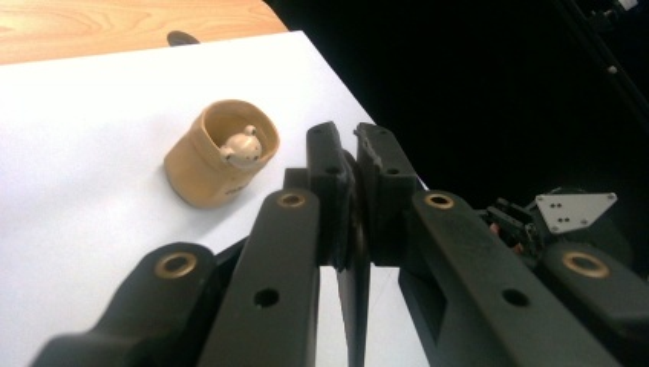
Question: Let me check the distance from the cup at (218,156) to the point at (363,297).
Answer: Best guess: 203 mm.

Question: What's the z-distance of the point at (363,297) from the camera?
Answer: Around 93 mm.

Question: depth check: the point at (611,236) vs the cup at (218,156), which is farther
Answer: It would be the point at (611,236).

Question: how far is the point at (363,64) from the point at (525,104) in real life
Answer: approx 576 mm

